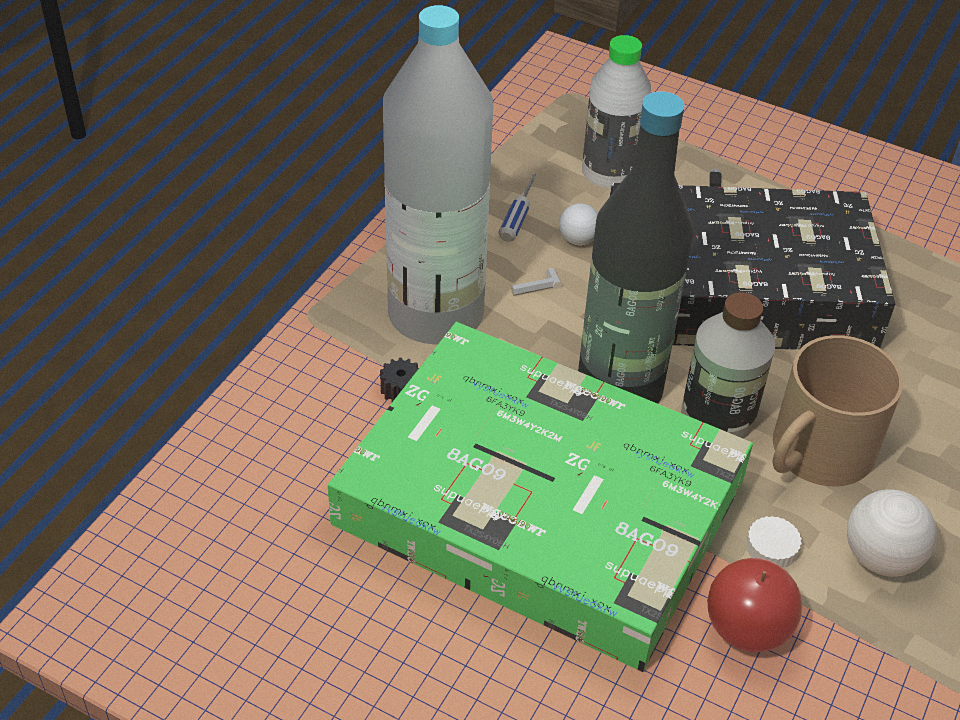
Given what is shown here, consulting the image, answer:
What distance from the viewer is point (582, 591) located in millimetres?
1008

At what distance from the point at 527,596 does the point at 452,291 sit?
29.4 cm

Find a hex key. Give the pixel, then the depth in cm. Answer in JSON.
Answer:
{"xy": [538, 284], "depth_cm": 129.0}

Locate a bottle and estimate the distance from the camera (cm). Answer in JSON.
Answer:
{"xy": [639, 262], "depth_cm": 106.0}

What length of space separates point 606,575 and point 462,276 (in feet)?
1.009

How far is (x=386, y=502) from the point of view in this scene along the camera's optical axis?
1.057 m

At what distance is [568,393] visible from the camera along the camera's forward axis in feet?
3.736

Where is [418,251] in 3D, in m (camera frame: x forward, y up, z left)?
(1.166, 0.091, 0.052)

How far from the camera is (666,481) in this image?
1079 mm

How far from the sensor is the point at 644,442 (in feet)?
3.627

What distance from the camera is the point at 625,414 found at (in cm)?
112.5

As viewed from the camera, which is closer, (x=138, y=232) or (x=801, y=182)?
(x=801, y=182)

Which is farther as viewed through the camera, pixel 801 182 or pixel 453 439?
pixel 801 182

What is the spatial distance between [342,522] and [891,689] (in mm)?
431

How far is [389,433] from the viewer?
110.4 cm

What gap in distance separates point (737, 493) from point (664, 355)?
12.8 centimetres

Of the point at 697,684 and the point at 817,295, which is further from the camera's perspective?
the point at 817,295

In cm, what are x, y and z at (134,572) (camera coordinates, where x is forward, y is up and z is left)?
(107.0, -16.3, 26.6)

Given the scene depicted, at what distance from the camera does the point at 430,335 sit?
1.237m
